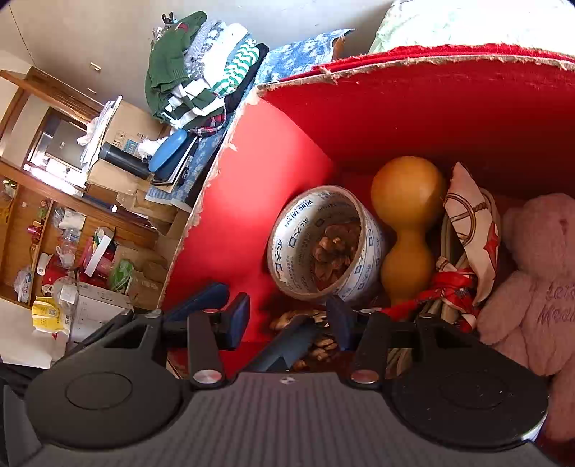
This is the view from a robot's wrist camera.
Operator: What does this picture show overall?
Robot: A black gripper reaches into a red box holding a printed white mug, a tan gourd-shaped object and a pink plush toy, with a cluttered room behind.
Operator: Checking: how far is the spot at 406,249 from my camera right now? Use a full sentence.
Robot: The depth of the spot at 406,249 is 15 cm.
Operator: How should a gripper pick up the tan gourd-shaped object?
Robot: Grip it gently around its narrow middle so it doesn't slip or crack.
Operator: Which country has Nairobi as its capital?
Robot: Kenya
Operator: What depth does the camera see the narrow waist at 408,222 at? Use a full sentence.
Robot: The camera sees the narrow waist at 408,222 at a depth of 15 cm.
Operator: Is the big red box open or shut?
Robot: Open
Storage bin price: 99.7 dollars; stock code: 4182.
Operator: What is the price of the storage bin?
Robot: 99.7 dollars
